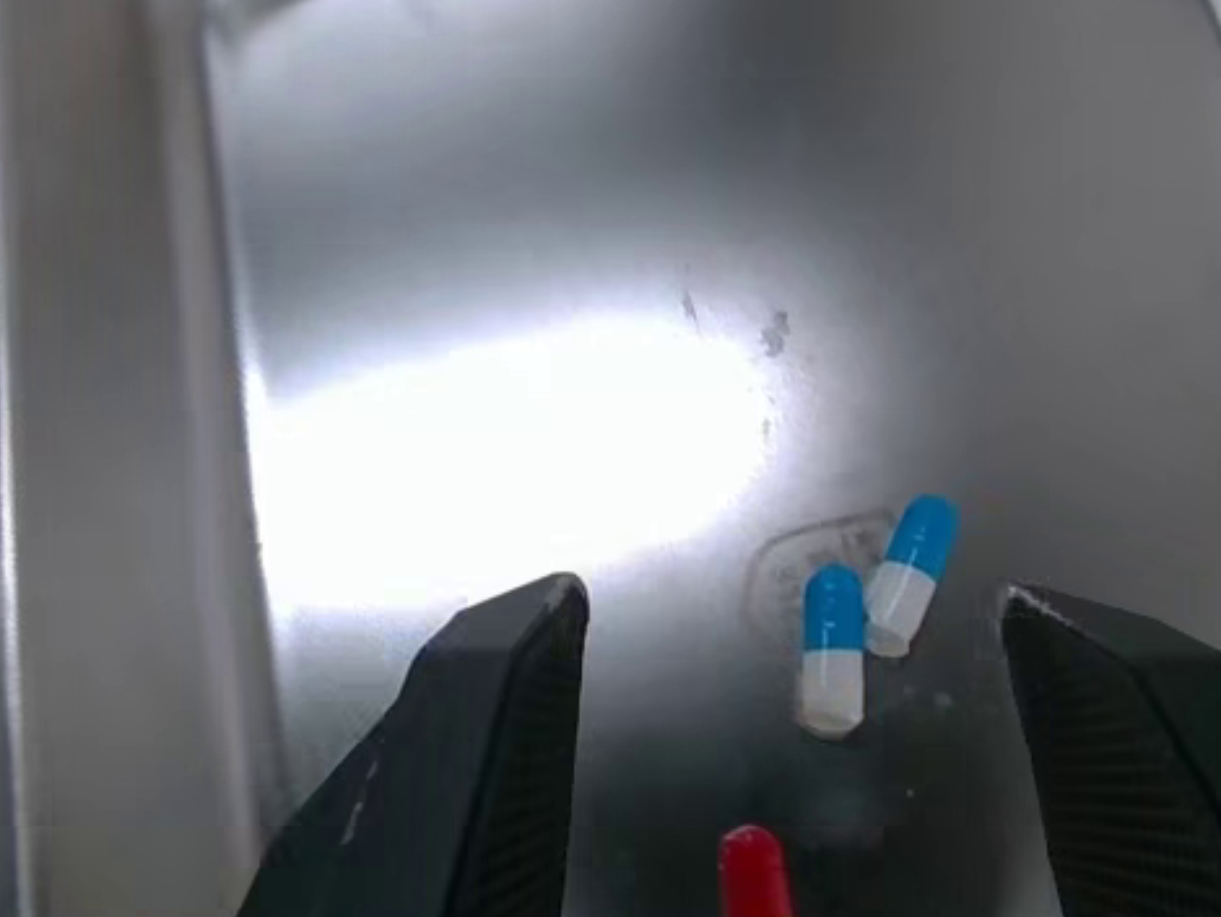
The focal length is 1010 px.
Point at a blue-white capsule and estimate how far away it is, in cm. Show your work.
Location: (830, 679)
Edge pixels: (831, 567), (831, 736)
Size in pixels = 736 - 567 = 169 px
Real size ≈ 2.1 cm
Depth = focal length * real size / size in pixels = 1010 * 2.1 / 169 = 12.6 cm
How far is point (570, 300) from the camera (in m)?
0.141
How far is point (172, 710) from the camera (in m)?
0.113
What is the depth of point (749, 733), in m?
0.125
